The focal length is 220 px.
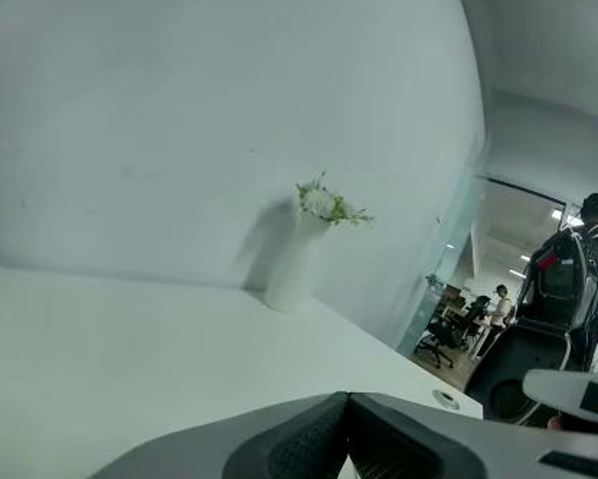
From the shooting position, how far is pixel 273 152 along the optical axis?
0.506 metres

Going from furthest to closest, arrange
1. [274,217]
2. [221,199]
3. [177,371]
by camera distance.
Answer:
[274,217]
[221,199]
[177,371]

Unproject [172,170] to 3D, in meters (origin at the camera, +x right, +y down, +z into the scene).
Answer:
(-0.234, -0.131, 0.393)

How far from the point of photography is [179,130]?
0.381m

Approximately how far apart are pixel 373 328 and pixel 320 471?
1.234m

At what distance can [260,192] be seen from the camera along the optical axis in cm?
51.6

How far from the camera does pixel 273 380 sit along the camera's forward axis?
256 millimetres

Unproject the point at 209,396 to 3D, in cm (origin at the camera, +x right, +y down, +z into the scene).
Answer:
(-10.7, 16.4, 19.8)

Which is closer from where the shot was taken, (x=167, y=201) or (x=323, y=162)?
(x=167, y=201)

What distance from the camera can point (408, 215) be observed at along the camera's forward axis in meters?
1.000

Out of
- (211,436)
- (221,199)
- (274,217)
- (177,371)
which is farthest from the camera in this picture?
(274,217)

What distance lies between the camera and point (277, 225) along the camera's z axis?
0.569 metres

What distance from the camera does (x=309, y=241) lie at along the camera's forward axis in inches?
19.28

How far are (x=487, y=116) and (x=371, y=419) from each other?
2.549 meters

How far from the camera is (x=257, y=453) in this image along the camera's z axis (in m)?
0.048

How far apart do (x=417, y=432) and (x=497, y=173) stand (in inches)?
103.89

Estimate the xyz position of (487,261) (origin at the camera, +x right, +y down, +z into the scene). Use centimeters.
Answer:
(332.7, 25.4, 297.8)

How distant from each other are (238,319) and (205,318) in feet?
0.203

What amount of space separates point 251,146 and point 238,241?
210mm

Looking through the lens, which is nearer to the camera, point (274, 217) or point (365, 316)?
point (274, 217)

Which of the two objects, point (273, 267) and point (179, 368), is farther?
point (273, 267)

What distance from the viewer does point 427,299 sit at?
1.469 meters

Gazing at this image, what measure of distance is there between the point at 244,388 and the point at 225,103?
489 millimetres
